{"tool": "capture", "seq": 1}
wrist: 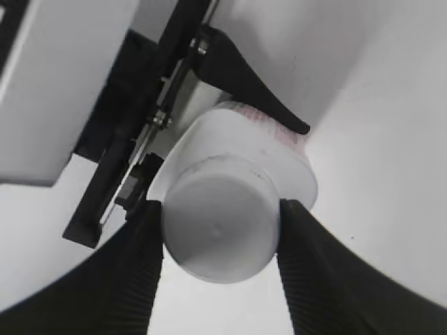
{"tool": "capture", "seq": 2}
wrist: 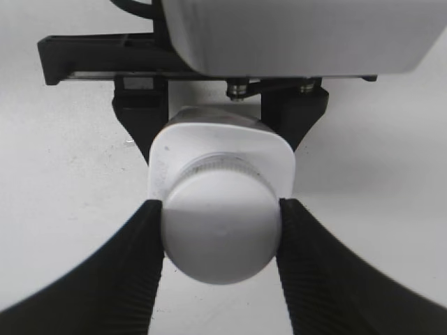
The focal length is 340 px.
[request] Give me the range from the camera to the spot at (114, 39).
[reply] around 15.0 cm
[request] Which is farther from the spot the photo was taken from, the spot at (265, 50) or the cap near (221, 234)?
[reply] the cap near (221, 234)
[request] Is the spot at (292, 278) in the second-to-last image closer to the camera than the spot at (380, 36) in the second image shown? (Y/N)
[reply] N
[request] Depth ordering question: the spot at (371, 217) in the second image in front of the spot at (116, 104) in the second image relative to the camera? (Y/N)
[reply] N
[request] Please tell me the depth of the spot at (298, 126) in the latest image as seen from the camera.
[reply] around 16.5 cm
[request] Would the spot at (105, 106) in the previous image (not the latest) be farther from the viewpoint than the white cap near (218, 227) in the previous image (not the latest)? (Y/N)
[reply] Y
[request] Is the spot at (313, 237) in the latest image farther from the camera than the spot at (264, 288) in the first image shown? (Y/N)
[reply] N
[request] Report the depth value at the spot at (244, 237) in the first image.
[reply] around 10.6 cm
